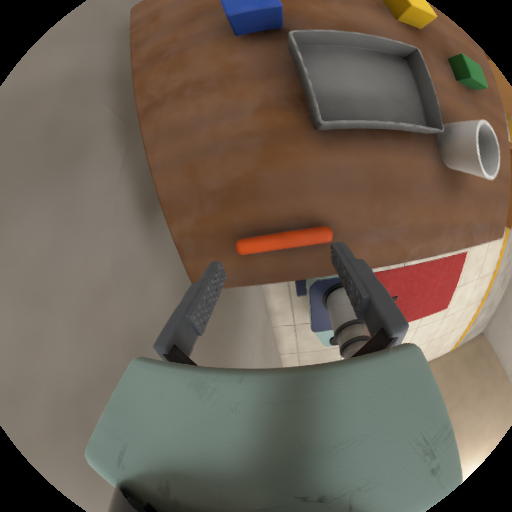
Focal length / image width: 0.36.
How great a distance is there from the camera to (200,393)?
33mm

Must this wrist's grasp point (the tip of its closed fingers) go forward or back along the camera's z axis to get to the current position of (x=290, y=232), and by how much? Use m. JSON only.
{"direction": "forward", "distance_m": 0.042}

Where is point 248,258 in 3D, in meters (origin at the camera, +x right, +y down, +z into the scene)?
(-0.008, 0.003, 0.207)

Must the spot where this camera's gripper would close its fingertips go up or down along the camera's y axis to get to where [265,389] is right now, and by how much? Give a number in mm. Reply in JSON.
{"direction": "down", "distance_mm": 25}

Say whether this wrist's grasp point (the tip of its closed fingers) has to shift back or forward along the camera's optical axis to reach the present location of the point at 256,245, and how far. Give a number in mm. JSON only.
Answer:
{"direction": "forward", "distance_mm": 46}

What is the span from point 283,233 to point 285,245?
12 mm

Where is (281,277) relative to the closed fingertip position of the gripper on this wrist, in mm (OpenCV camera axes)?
(15, 21, 79)

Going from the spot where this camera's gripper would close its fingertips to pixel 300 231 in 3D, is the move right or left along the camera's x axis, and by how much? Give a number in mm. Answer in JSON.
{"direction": "right", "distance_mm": 28}

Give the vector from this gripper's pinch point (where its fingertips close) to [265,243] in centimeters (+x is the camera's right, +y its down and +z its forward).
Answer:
(-0.6, -1.6, 4.4)

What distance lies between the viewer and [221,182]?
17.0 centimetres

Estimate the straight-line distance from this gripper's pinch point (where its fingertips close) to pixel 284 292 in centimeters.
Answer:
110.0

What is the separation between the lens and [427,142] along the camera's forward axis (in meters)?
0.111

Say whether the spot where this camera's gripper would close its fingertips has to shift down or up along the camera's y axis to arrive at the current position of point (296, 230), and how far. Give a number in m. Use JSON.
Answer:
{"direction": "up", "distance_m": 0.029}

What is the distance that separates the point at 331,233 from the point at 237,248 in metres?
0.094

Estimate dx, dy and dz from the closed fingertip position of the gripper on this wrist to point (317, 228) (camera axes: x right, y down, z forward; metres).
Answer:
(0.045, -0.030, 0.036)

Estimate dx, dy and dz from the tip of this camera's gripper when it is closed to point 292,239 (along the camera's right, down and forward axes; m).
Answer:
(0.020, -0.020, 0.039)

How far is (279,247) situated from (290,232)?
18 mm

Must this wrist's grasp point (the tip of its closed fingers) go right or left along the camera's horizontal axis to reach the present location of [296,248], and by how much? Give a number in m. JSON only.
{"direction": "right", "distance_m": 0.028}

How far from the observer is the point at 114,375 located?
0.161 m

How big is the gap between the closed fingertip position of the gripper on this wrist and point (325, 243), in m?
0.080
